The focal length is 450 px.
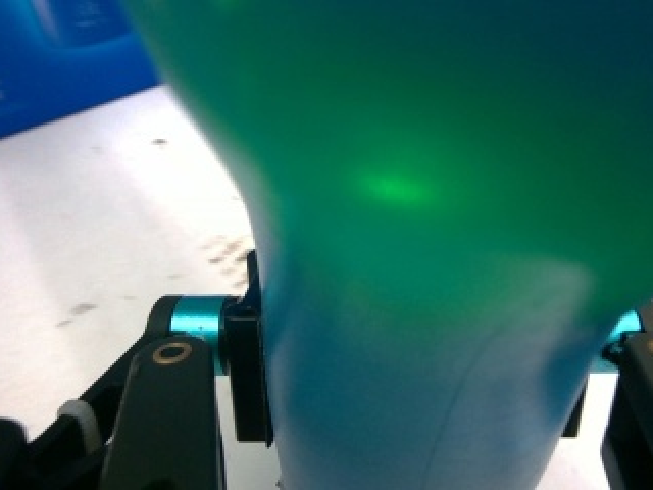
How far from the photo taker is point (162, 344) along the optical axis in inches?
2.92

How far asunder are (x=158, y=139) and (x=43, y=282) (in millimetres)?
133

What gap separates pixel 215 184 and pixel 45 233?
9.7cm

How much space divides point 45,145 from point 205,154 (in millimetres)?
114

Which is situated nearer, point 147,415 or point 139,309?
point 147,415

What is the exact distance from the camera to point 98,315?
0.694 ft

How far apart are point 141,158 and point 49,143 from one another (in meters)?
0.073

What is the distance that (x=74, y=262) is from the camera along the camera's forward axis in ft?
0.776

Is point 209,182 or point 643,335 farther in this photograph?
point 209,182

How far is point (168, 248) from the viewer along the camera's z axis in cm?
24.2

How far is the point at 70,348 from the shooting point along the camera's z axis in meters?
0.199

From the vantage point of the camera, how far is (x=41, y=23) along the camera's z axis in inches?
11.86

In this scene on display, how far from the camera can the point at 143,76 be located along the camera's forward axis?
0.366m

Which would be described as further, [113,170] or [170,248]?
[113,170]

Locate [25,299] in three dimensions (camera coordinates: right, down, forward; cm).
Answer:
(-14.6, 2.6, 22.0)

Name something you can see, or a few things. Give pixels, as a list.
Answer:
- bottle [441, 254]

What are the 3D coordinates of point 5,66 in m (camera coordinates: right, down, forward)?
(-0.213, -0.119, 0.301)

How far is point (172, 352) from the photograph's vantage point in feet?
0.242
